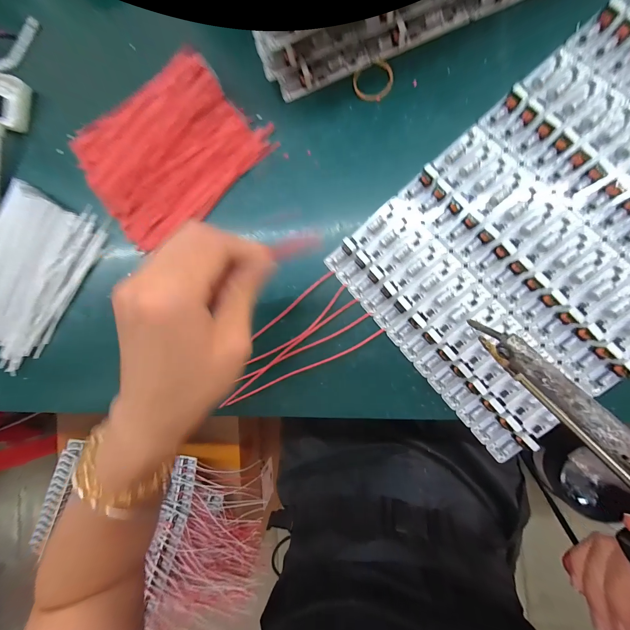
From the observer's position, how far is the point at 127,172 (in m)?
0.242

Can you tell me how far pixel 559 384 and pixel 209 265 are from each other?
176 millimetres

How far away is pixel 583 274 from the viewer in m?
0.178

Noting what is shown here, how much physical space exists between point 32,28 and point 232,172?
289mm

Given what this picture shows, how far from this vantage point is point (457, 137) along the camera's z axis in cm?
20.6

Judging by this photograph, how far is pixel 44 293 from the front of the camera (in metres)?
0.266

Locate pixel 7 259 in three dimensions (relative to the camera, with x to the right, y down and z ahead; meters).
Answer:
(-0.296, -0.054, 0.262)

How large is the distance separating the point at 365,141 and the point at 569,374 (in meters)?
0.228

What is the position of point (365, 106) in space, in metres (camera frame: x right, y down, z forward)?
(0.041, -0.169, 0.220)

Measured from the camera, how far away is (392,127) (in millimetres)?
216

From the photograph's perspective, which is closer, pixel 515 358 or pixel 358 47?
pixel 515 358

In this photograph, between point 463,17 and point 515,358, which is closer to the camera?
point 515,358

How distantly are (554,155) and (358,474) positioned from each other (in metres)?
0.342

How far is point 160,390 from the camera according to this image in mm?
127

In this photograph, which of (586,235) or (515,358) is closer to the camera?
(515,358)

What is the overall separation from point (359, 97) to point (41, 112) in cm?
33.4

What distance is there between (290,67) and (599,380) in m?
0.319

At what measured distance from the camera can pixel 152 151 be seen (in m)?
0.238

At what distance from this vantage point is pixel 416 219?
8.23 inches

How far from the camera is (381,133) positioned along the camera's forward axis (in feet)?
0.714

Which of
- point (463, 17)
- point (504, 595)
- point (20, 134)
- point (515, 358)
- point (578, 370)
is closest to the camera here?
point (515, 358)

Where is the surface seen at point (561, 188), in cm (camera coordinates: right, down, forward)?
(17.3, -8.9, 19.1)

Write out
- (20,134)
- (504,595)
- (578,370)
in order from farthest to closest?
(20,134)
(504,595)
(578,370)
